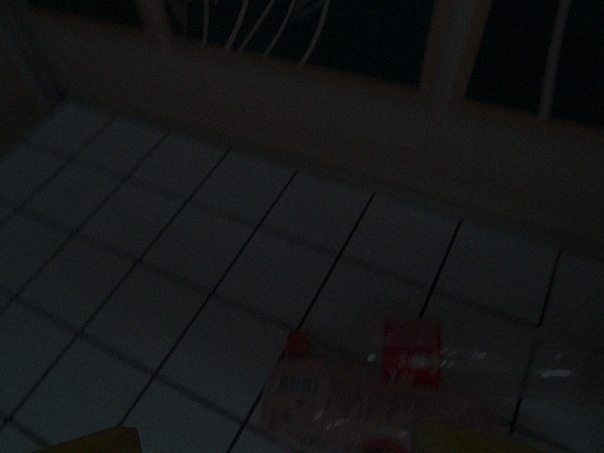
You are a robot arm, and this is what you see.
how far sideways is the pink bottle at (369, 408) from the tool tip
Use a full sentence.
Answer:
Taken left-right from the claw, the pink bottle at (369, 408) is located 74mm to the right.
